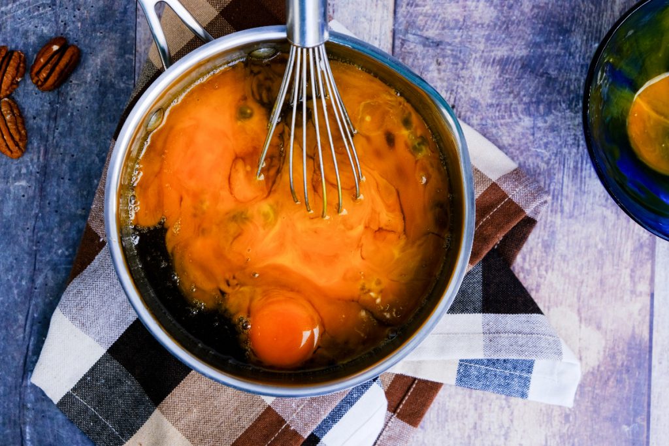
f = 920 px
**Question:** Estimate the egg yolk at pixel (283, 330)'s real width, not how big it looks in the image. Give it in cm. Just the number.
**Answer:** 4

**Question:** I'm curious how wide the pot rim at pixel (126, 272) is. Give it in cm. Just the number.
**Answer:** 18

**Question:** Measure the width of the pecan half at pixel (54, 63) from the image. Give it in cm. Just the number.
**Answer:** 2

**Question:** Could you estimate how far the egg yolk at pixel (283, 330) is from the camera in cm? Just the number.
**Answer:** 46

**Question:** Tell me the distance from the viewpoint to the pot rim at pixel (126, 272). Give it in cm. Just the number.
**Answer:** 44

